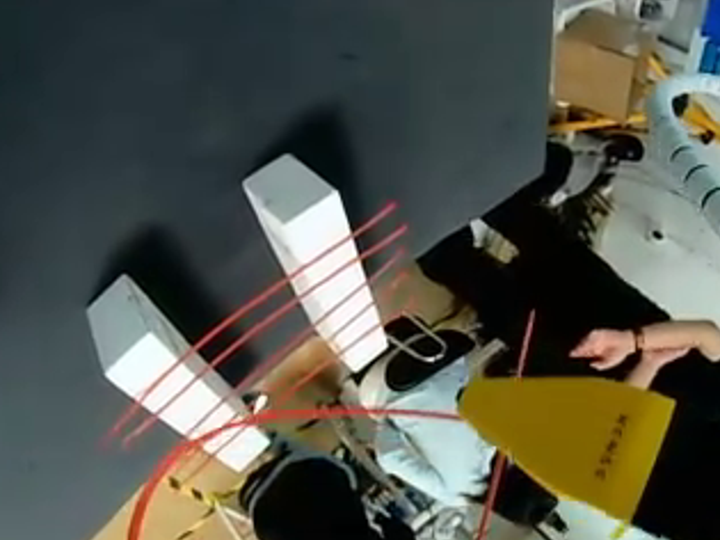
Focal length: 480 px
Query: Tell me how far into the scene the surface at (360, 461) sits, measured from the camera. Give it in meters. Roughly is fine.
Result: about 2.5 meters
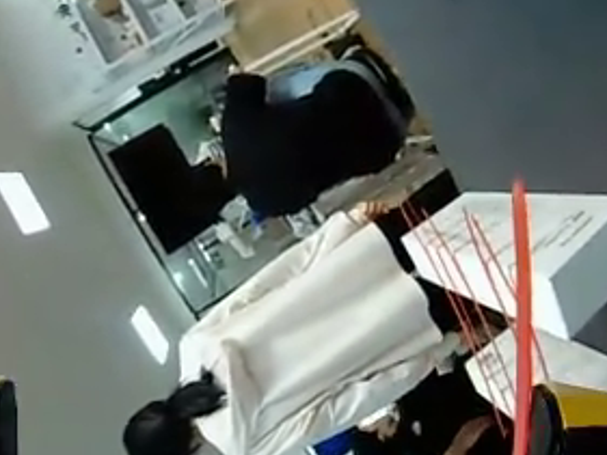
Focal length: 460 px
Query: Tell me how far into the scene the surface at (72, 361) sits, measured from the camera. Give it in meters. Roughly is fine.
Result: about 2.8 meters
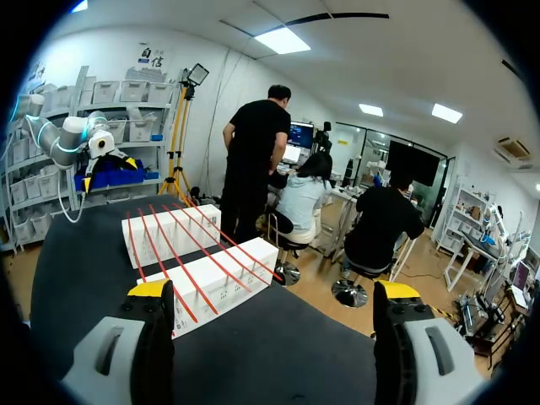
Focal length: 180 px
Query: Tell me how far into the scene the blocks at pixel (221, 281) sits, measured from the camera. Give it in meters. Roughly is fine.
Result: about 0.3 meters
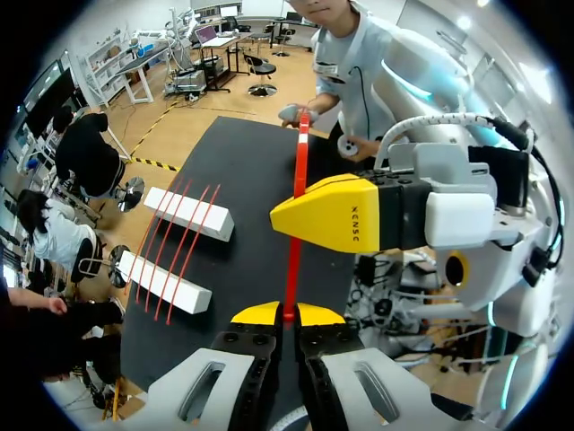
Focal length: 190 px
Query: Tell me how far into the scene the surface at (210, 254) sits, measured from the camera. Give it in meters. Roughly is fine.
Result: about 0.5 meters
